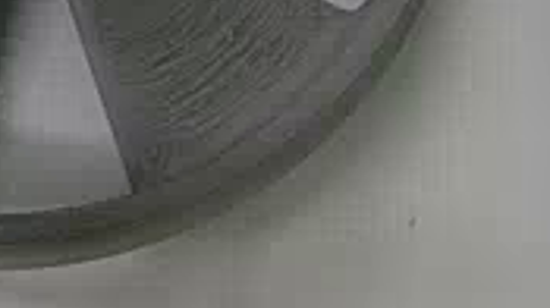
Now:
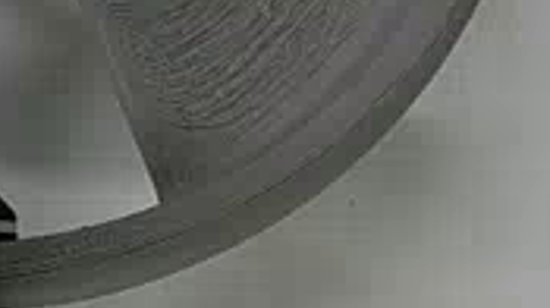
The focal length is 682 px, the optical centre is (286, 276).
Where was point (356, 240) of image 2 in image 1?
[415, 260]
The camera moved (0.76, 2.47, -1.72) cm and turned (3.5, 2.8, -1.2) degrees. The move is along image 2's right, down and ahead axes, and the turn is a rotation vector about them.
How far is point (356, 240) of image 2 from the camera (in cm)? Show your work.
Same point in image 1: (415, 260)
Lens distortion: small
Corrected for the turn = (415, 260) rotated by (-3.5, -2.8, 1.2) degrees = (381, 304)
Parallax in y = 304 − 240 = 64 px
Pixels from centre = 304 − 276 = 28 px
Depth = (focal length × move down − pixels from centre × move ahead) ÷ parallax = (682 × 2.47 − 28 × (-1.72)) ÷ 64 = (1684.54 − (-48.16)) ÷ 64 = 1732.7 ÷ 64 = 27.1 cm
